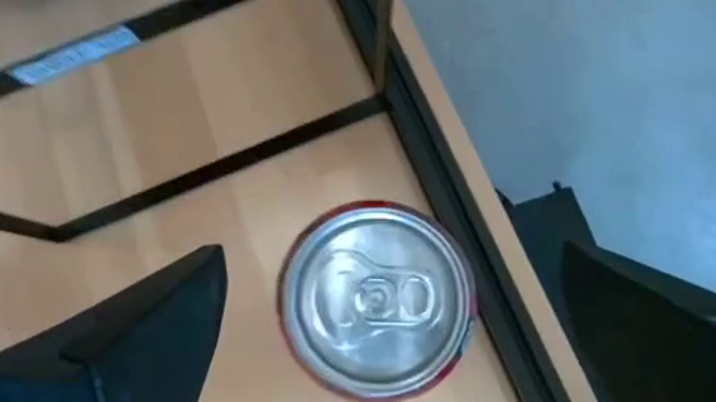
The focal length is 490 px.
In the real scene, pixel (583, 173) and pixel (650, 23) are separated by 43.9cm, point to point.
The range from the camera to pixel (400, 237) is 14.8cm.
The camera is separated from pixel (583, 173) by 113.2cm.
